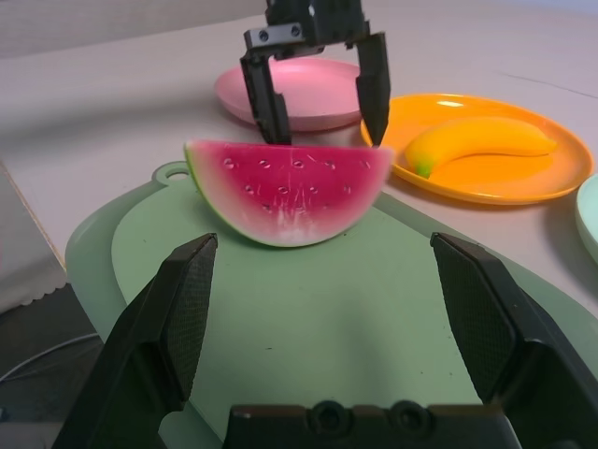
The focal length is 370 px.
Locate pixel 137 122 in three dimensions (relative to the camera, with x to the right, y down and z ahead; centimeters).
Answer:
(-16.5, -10.8, 38.8)

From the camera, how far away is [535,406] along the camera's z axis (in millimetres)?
78

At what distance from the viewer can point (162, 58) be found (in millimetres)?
551

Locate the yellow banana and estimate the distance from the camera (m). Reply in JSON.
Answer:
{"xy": [476, 140], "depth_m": 0.310}

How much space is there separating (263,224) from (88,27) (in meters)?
0.88

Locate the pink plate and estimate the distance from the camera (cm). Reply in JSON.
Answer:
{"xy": [308, 93], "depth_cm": 43.4}

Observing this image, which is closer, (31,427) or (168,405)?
(168,405)

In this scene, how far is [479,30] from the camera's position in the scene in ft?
2.28

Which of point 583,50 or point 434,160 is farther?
point 583,50

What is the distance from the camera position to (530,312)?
0.08m

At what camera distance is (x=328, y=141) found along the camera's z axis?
1.169 feet

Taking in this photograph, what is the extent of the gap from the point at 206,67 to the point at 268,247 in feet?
1.25

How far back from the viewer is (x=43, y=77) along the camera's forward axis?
483 mm

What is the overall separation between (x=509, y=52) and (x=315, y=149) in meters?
0.54

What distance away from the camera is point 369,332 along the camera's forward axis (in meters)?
0.19

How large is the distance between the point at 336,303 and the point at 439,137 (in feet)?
0.58

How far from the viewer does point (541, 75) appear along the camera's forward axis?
0.51 meters

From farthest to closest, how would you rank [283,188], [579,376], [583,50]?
1. [583,50]
2. [283,188]
3. [579,376]

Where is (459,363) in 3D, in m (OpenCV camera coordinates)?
(0.081, 0.068, 0.179)
